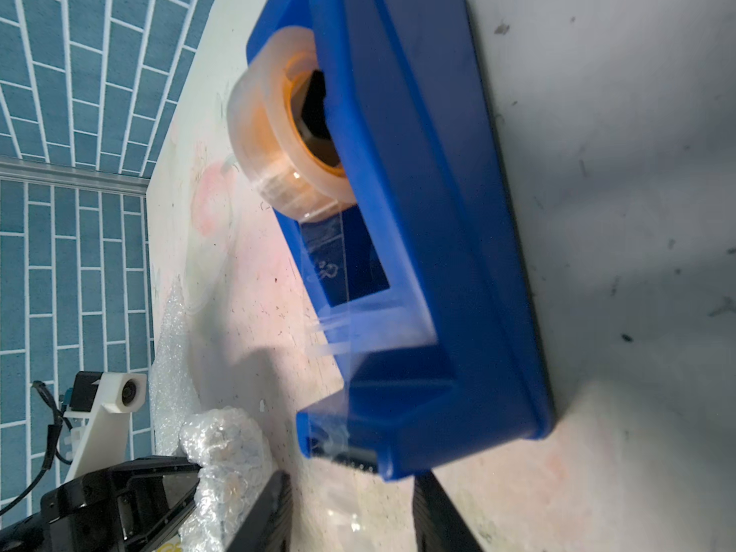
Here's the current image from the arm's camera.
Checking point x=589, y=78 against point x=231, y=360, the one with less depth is point x=589, y=78.
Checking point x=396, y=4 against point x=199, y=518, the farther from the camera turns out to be point x=199, y=518.
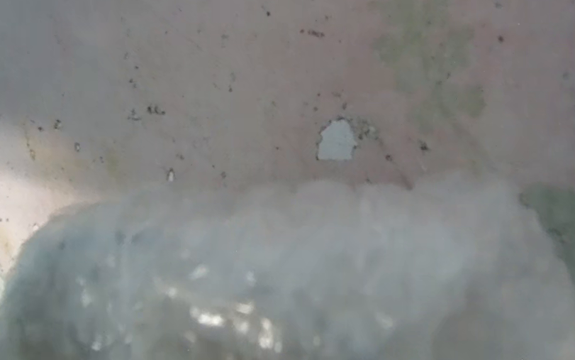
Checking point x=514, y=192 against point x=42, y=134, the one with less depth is point x=514, y=192.
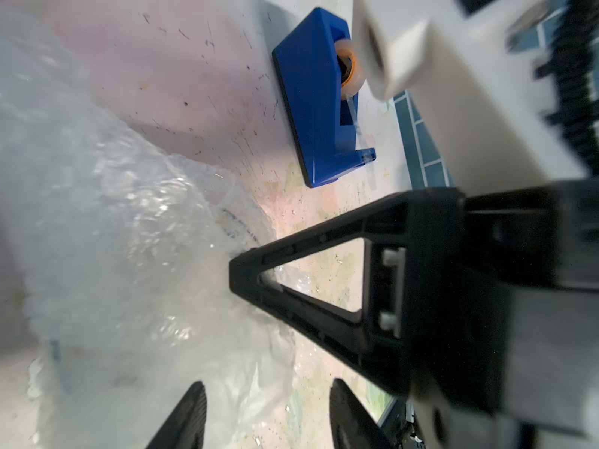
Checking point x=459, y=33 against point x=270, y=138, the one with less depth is point x=459, y=33.
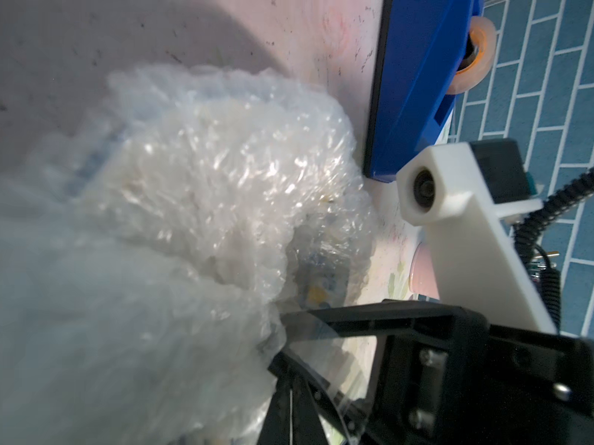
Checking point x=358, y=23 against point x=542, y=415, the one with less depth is point x=542, y=415.
